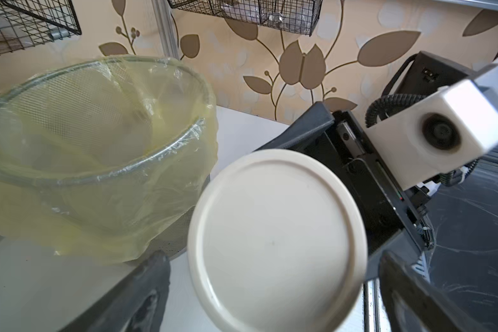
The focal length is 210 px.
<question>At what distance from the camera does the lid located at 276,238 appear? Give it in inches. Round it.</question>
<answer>~4 inches</answer>
